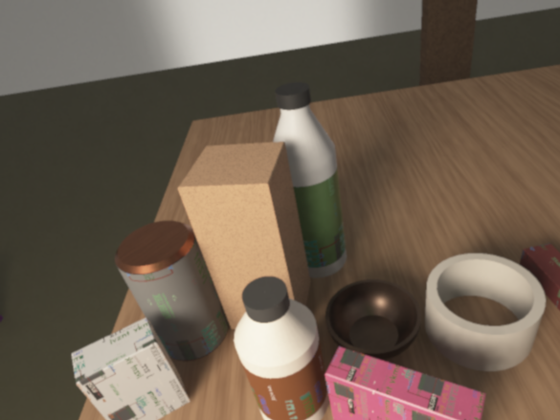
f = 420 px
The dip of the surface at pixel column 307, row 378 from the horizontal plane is 90°.
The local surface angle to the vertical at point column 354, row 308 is 42°.
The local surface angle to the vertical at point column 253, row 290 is 90°.
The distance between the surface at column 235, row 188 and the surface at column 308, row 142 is 10 centimeters.
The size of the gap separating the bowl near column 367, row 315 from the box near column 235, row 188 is 3 centimeters.
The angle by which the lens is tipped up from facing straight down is 55°.
